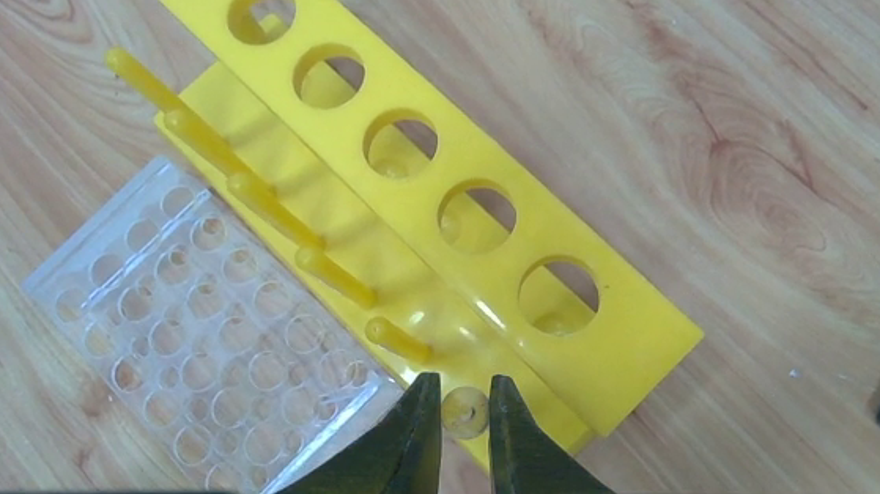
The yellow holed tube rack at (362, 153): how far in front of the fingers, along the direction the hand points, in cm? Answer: 6.7 centimetres
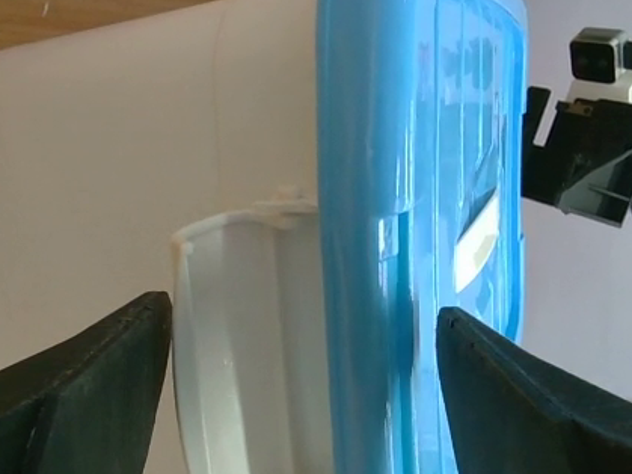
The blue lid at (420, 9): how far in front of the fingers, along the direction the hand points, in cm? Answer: 3.9 centimetres
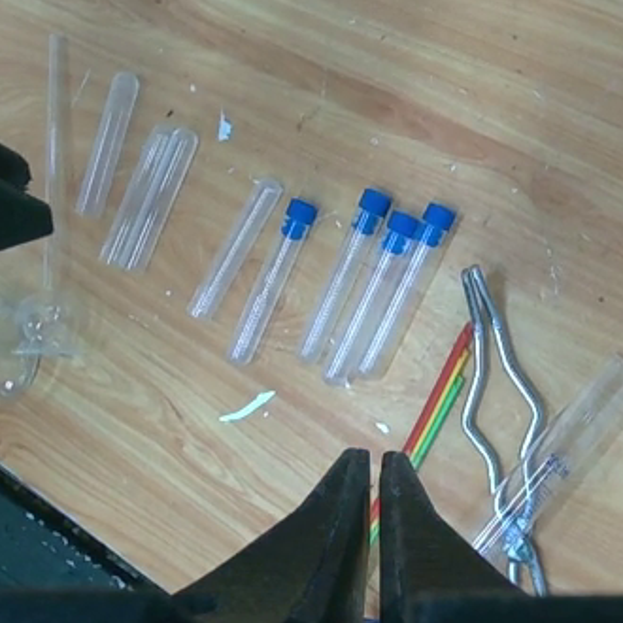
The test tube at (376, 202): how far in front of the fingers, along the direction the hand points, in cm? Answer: 18.6 centimetres
